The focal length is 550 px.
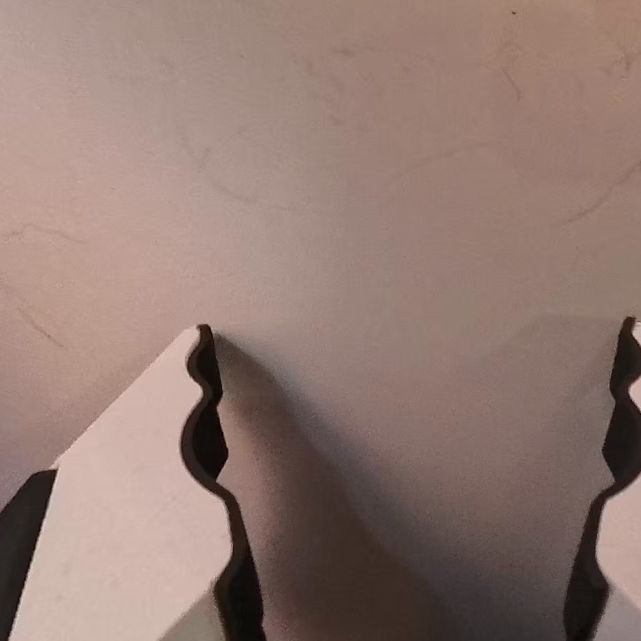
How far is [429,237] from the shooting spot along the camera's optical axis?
152 millimetres

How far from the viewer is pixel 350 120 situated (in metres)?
0.163

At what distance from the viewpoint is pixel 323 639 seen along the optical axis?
13.5 centimetres

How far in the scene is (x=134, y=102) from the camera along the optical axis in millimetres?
176

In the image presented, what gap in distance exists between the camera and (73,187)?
174 millimetres

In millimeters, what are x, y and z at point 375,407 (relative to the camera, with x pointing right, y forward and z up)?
(16, 145, -24)

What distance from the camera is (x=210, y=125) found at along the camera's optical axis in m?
0.171

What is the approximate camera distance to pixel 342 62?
0.168 metres

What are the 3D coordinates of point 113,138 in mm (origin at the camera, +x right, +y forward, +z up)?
(-55, 175, 50)

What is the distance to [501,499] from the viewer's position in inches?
5.25

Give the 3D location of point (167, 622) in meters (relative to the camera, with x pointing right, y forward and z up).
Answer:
(-0.017, 0.065, -0.035)

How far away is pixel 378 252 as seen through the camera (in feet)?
0.504
